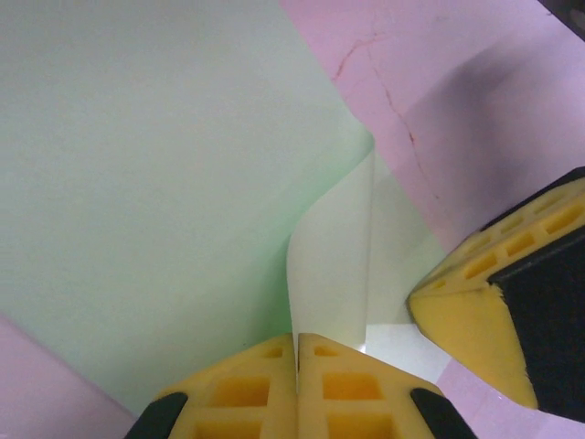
What distance is the spot at 538,69 from the camera at?
~15.4 cm.
Determine the distance from the sheet at 137,184 to the spot at 190,48.
~3.6 cm.
What's the distance to the spot at 125,102 from the camera position?
~8.3 cm.
What distance separates the sheet at 137,184 from the camera?
~8.4 cm.
